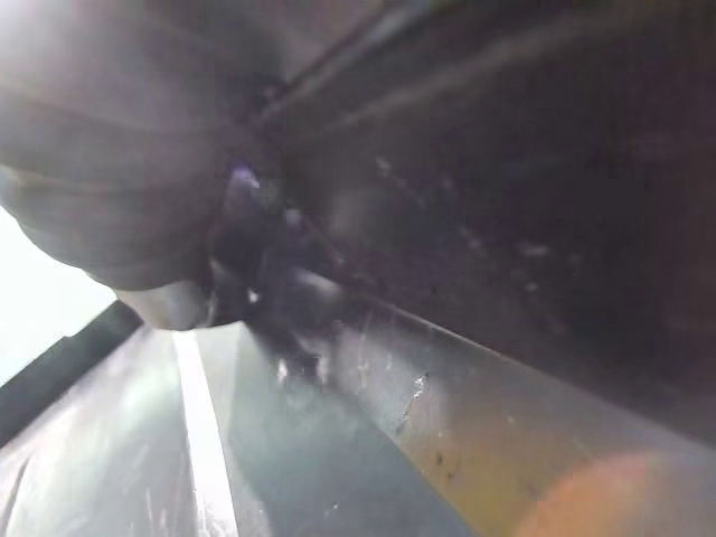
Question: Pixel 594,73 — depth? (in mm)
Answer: 45

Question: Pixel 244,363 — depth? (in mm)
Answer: 112

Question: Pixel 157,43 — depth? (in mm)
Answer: 44

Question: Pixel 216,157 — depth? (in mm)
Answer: 66

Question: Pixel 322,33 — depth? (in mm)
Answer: 47

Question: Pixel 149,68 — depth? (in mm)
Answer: 47

